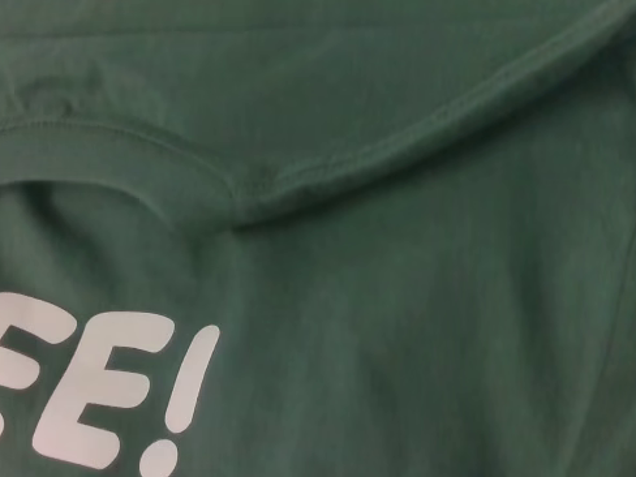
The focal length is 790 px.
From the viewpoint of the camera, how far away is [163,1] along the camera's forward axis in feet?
1.052

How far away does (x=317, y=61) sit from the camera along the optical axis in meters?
0.281

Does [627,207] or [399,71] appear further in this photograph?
[399,71]

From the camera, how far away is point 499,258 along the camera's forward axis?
0.753 feet

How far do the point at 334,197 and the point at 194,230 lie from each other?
0.052 metres

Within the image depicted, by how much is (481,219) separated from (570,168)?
3.0cm

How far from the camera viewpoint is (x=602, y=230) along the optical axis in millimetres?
220

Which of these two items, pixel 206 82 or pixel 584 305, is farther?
pixel 206 82

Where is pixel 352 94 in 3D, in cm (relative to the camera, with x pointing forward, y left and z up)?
(27.1, -1.2, 4.9)

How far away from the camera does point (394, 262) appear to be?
0.243 metres

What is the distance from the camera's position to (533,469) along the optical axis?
0.203m

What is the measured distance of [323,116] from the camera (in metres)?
0.271

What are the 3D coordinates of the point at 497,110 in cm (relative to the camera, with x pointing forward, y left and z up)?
(24.4, -5.6, 4.0)

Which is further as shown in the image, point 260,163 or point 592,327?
point 260,163

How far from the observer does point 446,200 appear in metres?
0.245

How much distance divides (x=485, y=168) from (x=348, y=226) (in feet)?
0.155

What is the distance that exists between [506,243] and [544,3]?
8.0 cm

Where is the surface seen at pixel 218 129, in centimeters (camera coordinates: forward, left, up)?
(28.6, 3.5, 3.9)

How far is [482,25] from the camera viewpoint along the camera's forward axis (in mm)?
258

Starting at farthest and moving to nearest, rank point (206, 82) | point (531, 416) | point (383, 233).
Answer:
point (206, 82), point (383, 233), point (531, 416)

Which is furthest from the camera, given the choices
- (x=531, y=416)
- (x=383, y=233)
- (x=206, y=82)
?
(x=206, y=82)

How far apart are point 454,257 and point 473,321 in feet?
0.070

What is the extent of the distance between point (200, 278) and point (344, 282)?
0.174 feet
